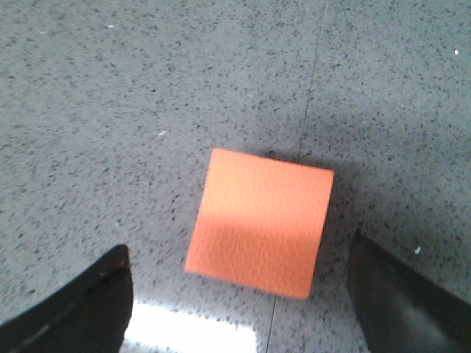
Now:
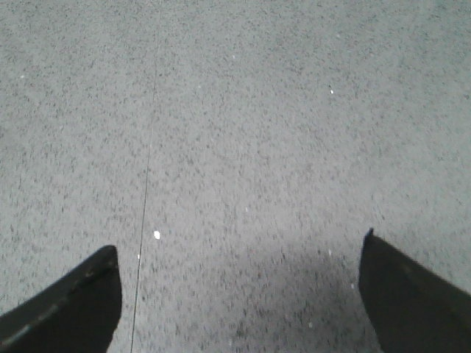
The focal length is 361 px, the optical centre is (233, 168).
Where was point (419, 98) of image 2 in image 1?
out of view
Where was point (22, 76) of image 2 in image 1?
[108, 27]
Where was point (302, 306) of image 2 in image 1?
out of view
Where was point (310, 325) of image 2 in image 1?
out of view
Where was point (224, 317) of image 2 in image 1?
out of view
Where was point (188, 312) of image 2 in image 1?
out of view
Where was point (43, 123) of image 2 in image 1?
[135, 121]
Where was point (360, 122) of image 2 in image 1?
out of view
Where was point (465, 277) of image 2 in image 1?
out of view
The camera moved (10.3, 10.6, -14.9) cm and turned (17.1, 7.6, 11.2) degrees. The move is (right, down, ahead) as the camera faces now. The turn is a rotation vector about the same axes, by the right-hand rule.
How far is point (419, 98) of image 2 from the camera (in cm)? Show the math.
Same point in image 1: out of view, so can't triangulate
Depth ≈ 38.7 cm
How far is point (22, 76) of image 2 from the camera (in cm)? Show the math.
Same point in image 1: (108, 27)
Lens distortion: small
Corrected for the turn = (108, 27) rotated by (-17.1, -7.6, -11.2) degrees = (46, 167)
Shift in y = 167 - 76 = 91 px
Pixels from centre = 167 - 168 = -1 px
Depth = (focal length · move down - pixels from centre · move ahead) / shift = (361 · 10.6 - (-1) · (-14.9)) / 91 = (3826.6 - 14.9) / 91 = 3811.7 / 91 = 41.9 cm
